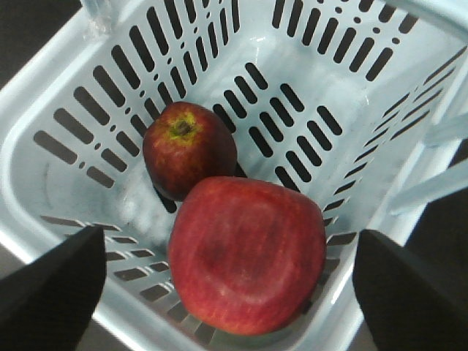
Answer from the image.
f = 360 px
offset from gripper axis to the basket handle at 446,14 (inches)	right by 3.3, up by 2.9
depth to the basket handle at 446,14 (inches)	5.8
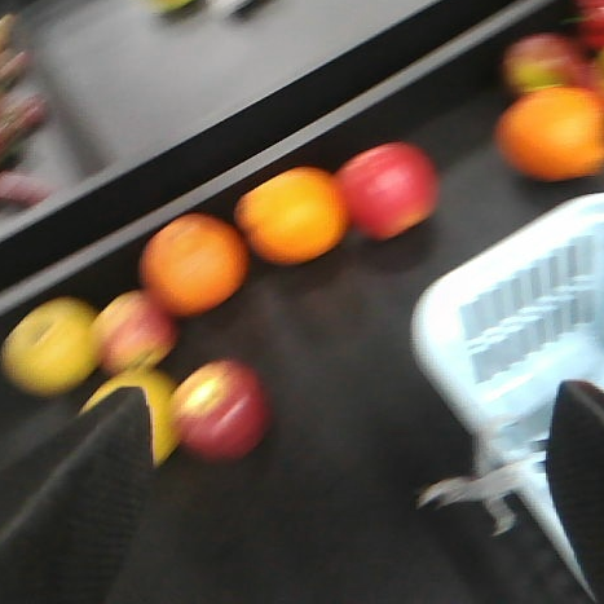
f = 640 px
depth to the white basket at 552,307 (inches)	19.6
